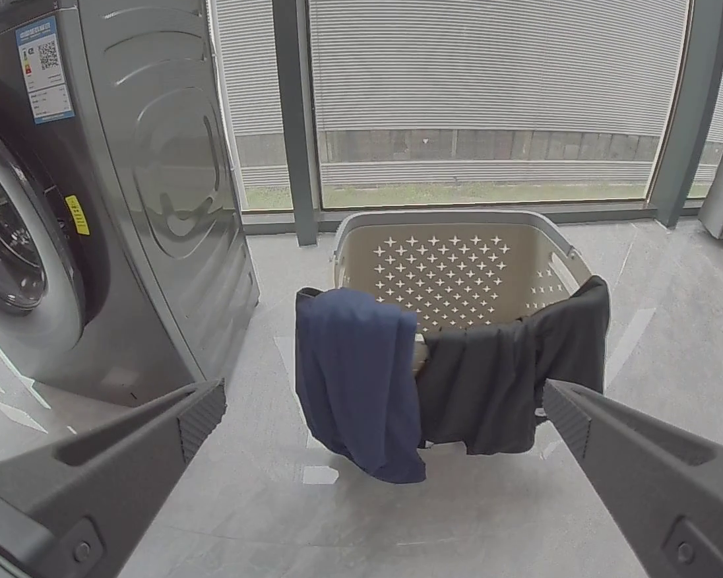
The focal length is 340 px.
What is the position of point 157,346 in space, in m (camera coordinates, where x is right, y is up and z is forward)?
(-0.320, -0.101, 0.510)

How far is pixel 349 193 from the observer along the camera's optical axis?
47.13 inches

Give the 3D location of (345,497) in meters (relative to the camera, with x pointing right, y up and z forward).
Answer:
(-0.029, -0.362, 0.566)

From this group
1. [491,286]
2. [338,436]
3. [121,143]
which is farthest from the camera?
[491,286]

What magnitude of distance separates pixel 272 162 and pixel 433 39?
0.665 m

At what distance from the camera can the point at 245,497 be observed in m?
0.563

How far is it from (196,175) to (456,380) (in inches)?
20.77

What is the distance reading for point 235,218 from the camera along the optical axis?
74.4 cm

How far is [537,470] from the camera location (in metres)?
0.566

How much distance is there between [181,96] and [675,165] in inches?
65.62

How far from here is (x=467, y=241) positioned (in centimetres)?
61.6

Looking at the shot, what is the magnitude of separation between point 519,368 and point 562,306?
0.313 feet

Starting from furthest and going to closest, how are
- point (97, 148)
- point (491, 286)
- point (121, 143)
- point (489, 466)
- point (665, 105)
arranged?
point (665, 105)
point (491, 286)
point (489, 466)
point (121, 143)
point (97, 148)

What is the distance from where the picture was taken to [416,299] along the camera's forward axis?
2.342ft

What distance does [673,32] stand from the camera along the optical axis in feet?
2.448

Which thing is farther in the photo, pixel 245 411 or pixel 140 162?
pixel 245 411

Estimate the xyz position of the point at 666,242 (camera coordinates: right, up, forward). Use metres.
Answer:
(1.188, 0.120, 1.052)

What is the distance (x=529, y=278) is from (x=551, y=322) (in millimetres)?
247

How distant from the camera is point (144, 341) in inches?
19.88

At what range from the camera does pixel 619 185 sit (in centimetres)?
117.8

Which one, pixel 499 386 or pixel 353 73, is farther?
pixel 353 73

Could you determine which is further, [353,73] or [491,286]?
[353,73]

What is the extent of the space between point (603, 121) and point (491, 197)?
536 millimetres
